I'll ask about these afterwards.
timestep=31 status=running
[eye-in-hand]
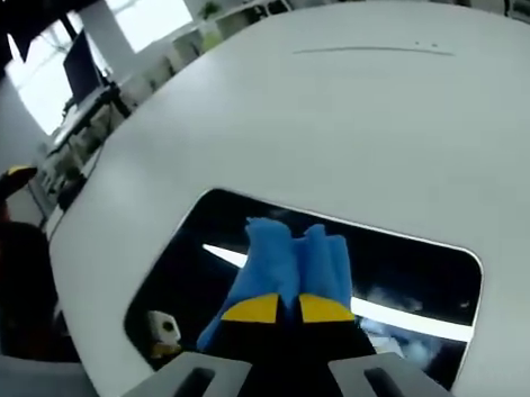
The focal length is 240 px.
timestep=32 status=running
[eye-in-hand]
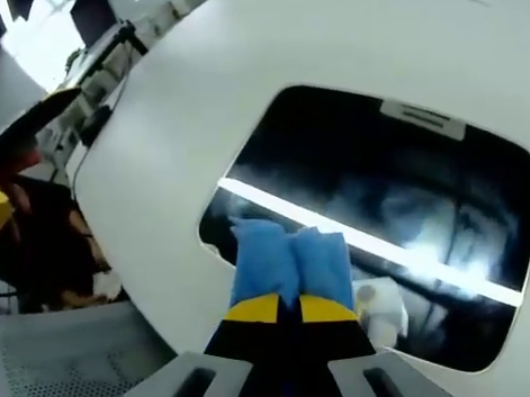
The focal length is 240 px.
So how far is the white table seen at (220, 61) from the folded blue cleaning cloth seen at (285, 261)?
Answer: 28.8 cm
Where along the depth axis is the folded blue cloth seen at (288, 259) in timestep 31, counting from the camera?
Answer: 11.5 cm
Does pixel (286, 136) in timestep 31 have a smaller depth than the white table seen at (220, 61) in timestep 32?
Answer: yes
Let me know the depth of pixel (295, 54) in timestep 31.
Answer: 38.8 cm
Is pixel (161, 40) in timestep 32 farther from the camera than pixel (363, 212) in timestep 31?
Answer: yes
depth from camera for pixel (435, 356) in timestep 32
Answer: 8.1 cm
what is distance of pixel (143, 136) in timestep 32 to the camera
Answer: 28.3 cm
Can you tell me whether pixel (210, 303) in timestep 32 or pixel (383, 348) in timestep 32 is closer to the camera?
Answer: pixel (383, 348) in timestep 32
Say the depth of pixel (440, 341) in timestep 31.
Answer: 7.9 cm
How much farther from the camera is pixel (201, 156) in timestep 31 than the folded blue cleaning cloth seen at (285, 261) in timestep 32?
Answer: 15.3 cm
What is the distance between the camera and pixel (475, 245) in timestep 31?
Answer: 10.1 cm
